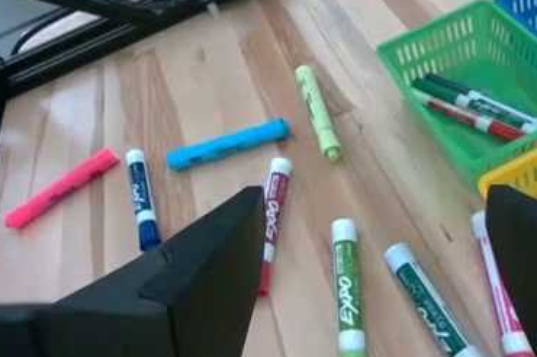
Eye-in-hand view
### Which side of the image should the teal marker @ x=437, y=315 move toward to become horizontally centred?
Left

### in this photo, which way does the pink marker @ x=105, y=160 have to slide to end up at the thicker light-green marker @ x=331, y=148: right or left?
Right

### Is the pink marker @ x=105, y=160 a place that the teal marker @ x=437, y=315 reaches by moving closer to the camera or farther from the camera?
Farther

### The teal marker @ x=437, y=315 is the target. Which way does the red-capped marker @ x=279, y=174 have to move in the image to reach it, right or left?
Right

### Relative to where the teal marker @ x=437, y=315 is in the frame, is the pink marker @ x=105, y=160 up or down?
Up

